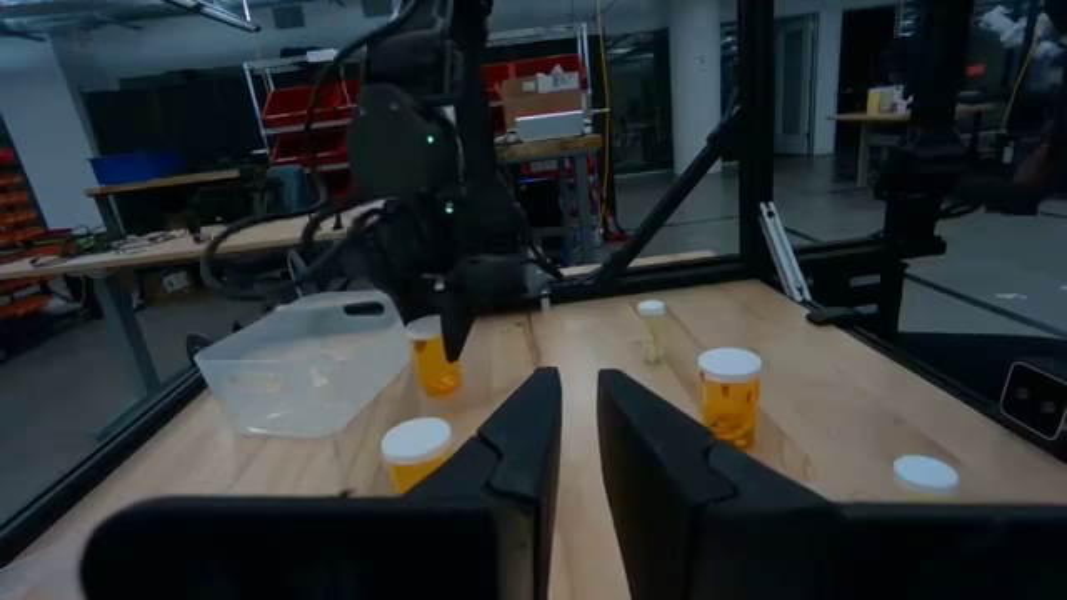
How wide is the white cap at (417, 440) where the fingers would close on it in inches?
1.8in
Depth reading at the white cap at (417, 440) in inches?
13.7in
